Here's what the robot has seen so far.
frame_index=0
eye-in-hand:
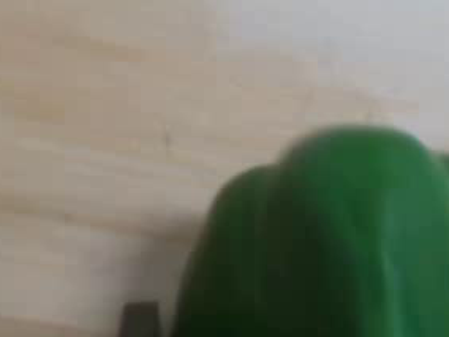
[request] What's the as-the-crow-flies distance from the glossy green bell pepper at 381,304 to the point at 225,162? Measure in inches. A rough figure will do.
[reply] about 4in
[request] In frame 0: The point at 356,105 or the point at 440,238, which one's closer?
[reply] the point at 440,238
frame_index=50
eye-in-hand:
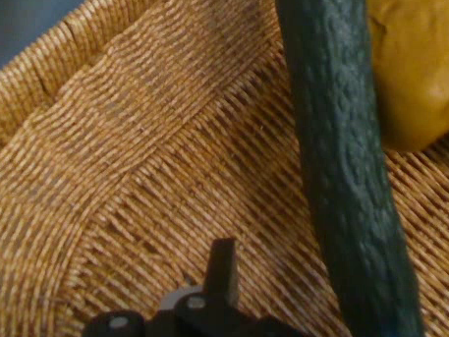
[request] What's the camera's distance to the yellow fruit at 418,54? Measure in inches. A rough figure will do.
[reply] about 10in
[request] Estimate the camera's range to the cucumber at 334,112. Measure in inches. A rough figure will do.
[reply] about 8in
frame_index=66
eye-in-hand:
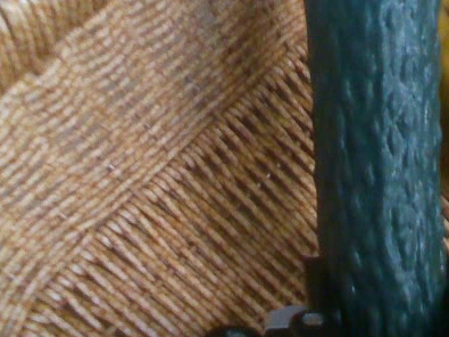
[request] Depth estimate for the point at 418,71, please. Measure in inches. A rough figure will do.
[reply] about 6in
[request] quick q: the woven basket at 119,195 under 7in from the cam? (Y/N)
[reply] N
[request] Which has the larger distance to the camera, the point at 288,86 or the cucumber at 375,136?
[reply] the point at 288,86
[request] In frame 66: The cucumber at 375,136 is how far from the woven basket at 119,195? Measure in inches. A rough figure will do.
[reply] about 4in
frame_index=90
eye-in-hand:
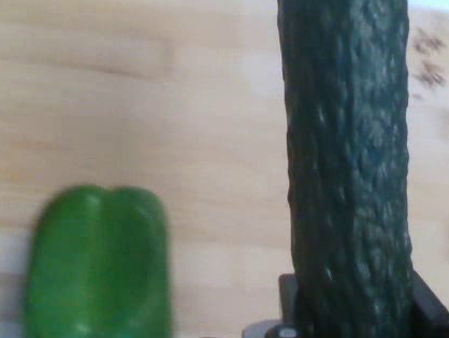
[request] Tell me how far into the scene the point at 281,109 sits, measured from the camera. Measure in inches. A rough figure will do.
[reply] about 15in
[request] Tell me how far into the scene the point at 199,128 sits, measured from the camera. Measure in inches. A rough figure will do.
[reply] about 14in
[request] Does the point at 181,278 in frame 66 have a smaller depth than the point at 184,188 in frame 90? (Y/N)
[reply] Y
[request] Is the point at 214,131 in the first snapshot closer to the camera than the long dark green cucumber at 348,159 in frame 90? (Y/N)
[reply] N
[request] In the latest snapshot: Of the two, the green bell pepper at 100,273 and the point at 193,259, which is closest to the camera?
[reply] the green bell pepper at 100,273
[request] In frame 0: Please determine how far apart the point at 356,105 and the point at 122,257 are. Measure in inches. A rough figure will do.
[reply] about 3in
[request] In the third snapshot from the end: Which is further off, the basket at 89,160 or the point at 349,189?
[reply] the basket at 89,160
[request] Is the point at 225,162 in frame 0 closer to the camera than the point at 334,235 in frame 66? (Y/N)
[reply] N
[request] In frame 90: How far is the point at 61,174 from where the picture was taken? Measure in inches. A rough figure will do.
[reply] about 14in
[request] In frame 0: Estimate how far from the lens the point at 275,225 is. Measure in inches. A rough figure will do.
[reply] about 6in
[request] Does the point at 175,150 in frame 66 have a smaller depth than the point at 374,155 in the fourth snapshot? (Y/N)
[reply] N
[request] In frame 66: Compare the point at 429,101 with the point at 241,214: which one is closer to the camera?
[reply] the point at 429,101
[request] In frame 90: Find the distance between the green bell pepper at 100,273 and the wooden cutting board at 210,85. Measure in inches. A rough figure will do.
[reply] about 6in
